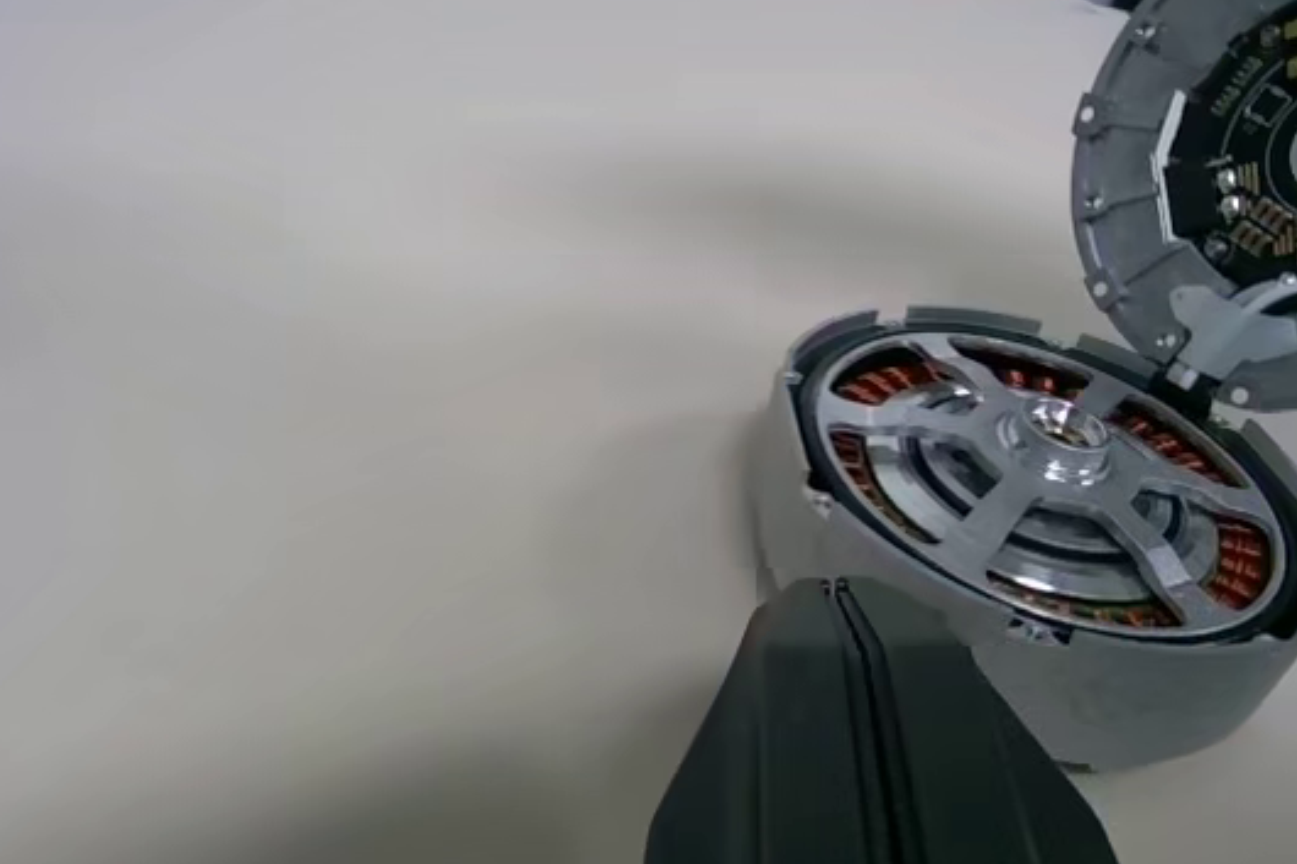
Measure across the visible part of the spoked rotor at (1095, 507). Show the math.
Physical size ≈ 7.8 cm
Opposite edges: (826, 373), (1273, 596)
Apparent size = √((1273 − 826)² + (596 − 373)²) = 500 px
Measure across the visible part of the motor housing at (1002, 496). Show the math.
Physical size ≈ 9.1 cm
Opposite edges: (787, 361), (1282, 672)
Apparent size = √((1282 − 787)² + (672 − 361)²) = 585 px
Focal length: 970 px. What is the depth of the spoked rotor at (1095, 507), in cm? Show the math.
Depth = focal length × physical size / apparent size = 970 × 7.8 / 500 = 15.1 cm
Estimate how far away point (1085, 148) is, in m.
0.175
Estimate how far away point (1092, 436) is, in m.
0.159
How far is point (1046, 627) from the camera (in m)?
0.127
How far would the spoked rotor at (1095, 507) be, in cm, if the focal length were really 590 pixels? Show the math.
Depth = focal length × physical size / apparent size = 590 × 7.8 / 500 = 9.2 cm
